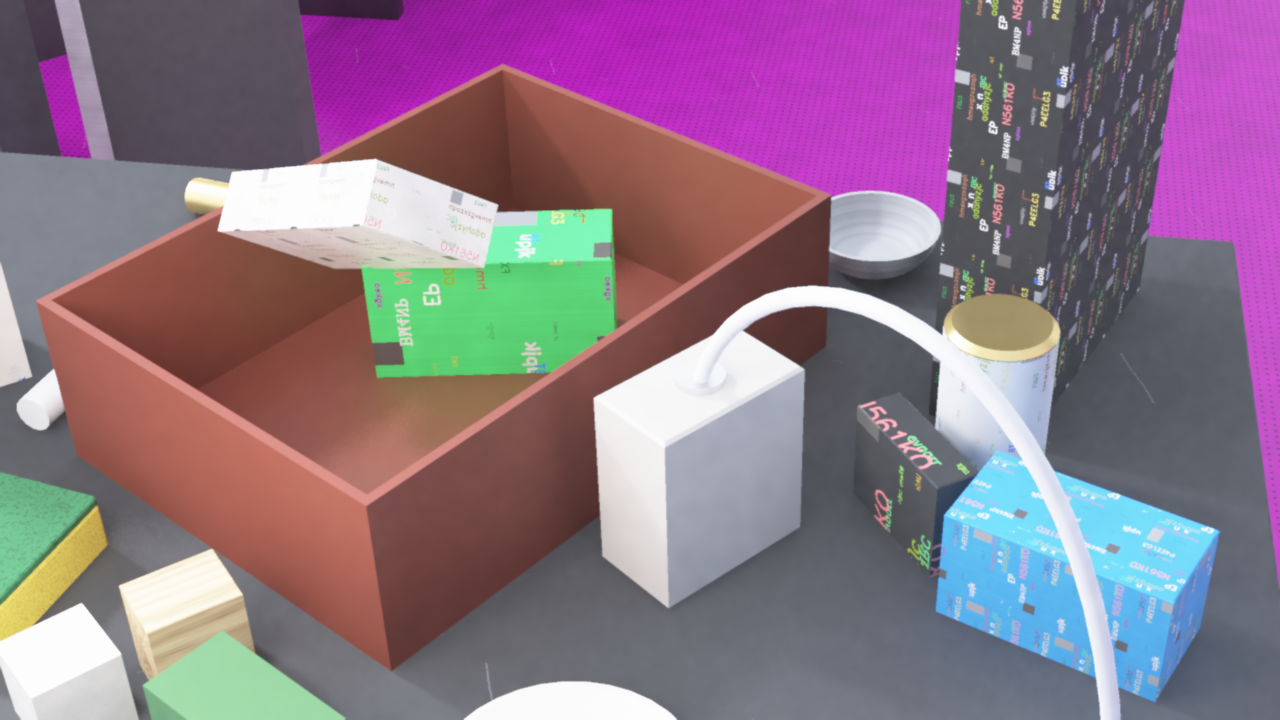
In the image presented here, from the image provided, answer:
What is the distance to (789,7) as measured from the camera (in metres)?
3.503

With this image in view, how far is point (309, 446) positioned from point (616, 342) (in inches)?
9.38

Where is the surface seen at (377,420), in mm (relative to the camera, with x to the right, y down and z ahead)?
(-171, 39, 1197)

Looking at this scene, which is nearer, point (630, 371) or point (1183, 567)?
point (1183, 567)

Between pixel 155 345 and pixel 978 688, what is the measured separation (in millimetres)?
566

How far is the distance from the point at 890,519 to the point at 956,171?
8.24 inches

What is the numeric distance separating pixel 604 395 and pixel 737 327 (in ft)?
0.401

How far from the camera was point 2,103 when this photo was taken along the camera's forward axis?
2522 mm

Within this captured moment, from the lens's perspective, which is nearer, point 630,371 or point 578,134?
point 630,371

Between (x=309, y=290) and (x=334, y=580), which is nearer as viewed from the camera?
(x=334, y=580)

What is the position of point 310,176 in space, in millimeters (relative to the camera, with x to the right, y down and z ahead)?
(-196, -109, 1093)

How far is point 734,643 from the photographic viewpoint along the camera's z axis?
1026mm

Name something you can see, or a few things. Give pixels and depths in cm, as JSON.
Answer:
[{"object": "block", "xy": [183, 611], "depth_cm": 97.1}]

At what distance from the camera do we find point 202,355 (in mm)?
1222

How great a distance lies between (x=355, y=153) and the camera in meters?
1.260

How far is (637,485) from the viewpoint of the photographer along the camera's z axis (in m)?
1.018

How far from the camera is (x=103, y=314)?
1.146 metres

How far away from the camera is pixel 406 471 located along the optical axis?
0.968 m
